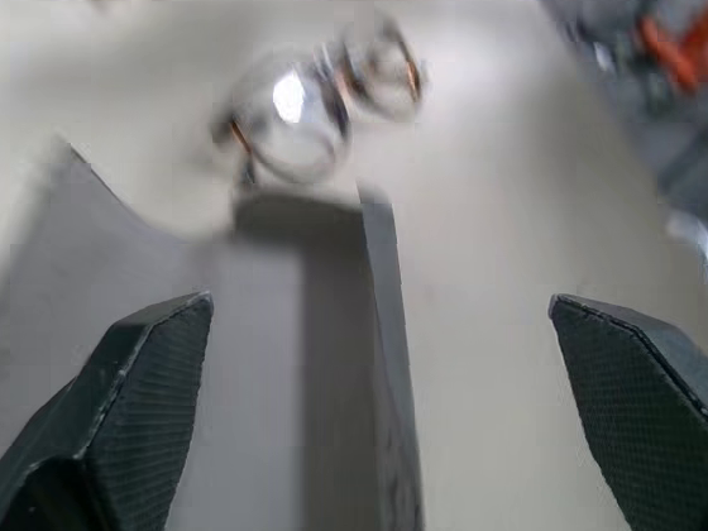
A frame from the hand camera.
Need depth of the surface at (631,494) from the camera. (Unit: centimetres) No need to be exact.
8 cm

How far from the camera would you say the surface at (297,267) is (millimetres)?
184 mm

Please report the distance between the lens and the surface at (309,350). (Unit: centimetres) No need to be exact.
16 cm

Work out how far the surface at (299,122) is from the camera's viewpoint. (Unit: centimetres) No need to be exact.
24 cm

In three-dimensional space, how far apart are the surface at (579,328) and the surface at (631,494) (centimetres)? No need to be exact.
3 cm

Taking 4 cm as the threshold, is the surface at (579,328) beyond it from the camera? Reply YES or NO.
YES

